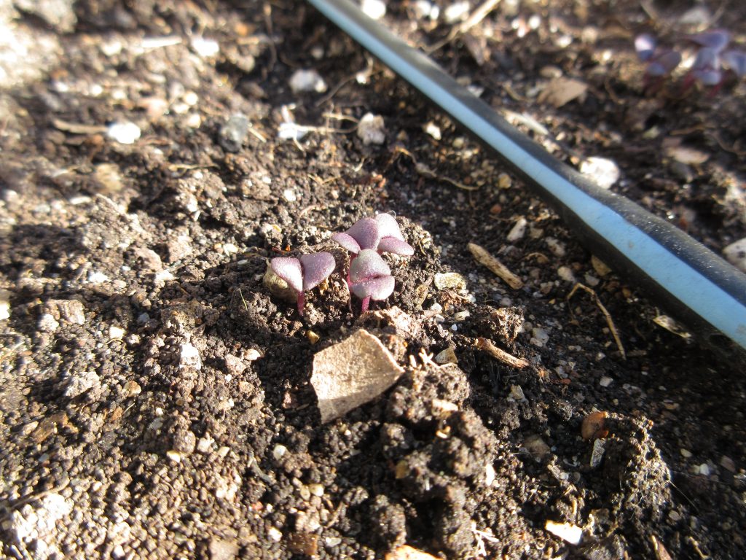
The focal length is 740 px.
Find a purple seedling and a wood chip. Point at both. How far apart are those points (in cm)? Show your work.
Purple seedling: at (374, 237), depth ≈ 14.4 cm
Wood chip: at (495, 266), depth ≈ 17.2 cm
Gap in the image plane ≈ 2.9 cm
Depth gap = 17.2 − 14.4 = 2.8 cm
Distance = √(gap in the image plane² + depth gap²) = √(2.9² + 2.8²) = 4.0 cm
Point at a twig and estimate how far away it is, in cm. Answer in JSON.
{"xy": [500, 353], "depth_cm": 14.7}
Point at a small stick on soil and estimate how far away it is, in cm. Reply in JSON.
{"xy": [603, 311], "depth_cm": 16.4}
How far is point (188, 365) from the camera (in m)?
0.143
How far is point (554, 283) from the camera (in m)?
0.170
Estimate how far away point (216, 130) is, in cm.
19.6
